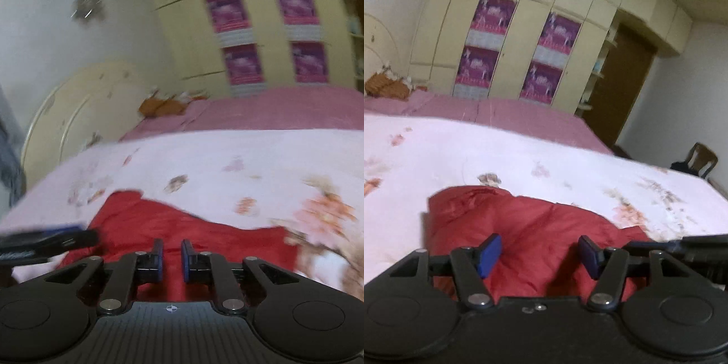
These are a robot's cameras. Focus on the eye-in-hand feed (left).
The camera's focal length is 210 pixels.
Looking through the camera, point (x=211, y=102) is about 1.83 m away.
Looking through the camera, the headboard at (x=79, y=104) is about 1.17 m away.
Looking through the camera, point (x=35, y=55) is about 0.88 m away.
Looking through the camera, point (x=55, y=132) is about 1.03 m away.
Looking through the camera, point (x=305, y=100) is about 1.27 m away.
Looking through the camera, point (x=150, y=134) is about 1.48 m away.
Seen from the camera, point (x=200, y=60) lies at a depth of 2.13 m.
